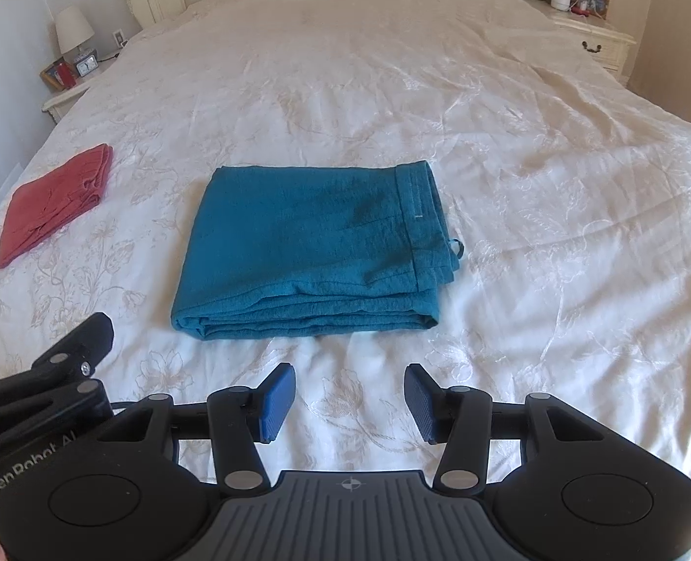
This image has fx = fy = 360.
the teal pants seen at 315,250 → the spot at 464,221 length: 0.19 m
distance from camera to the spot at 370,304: 0.37 m
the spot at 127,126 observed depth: 0.70 m
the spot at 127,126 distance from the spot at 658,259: 1.05 m
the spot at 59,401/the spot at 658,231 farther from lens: the spot at 658,231
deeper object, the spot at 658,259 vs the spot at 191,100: the spot at 191,100
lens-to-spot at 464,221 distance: 0.44 m
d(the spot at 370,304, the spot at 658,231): 0.40 m
